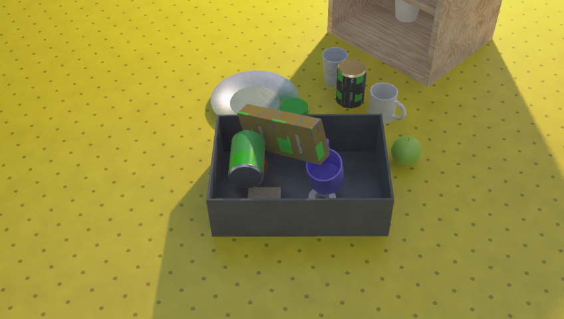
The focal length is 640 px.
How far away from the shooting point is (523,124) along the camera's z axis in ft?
5.275

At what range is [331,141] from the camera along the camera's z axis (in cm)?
152.6

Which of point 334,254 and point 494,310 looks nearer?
point 494,310

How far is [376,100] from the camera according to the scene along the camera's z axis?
61.96 inches

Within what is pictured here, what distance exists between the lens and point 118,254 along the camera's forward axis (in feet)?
4.445

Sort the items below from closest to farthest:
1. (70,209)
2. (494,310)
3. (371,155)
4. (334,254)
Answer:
1. (494,310)
2. (334,254)
3. (70,209)
4. (371,155)

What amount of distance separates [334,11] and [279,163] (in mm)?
566

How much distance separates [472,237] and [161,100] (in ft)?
2.832

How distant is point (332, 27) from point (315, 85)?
0.809ft

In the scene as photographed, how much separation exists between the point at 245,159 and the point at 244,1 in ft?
2.847

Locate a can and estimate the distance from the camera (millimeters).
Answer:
(350, 83), 1598 millimeters

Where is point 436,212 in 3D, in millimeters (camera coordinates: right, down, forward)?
(343, 117, 1416)

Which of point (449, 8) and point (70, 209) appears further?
point (449, 8)

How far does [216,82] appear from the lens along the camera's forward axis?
5.738ft

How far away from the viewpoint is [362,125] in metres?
1.489

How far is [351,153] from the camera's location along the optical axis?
154.6 centimetres

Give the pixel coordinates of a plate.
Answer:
(251, 92)

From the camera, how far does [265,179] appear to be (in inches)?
58.75

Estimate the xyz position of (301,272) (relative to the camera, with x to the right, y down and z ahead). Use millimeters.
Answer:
(40, 233, 1313)

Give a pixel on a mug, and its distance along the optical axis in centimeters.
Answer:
(326, 173), 144.7 centimeters
